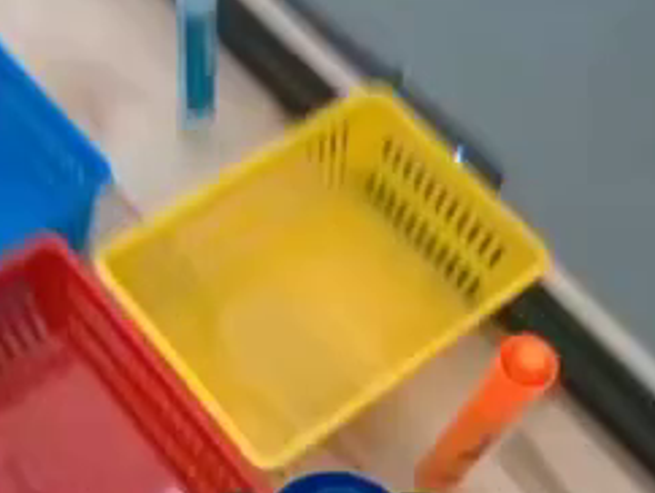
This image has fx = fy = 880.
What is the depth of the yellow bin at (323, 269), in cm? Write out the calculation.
Actual span ~ 11.6 cm
Edge pixels: (247, 162), (406, 374)
Apparent span = sqrt((406 - 247)**2 + (374 - 162)**2) = 265 px
Distance = focal length * actual span / apparent span = 880 * 11.6 / 265 = 38.5 cm
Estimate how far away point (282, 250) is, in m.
0.41
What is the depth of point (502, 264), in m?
0.38
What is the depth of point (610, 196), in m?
1.49
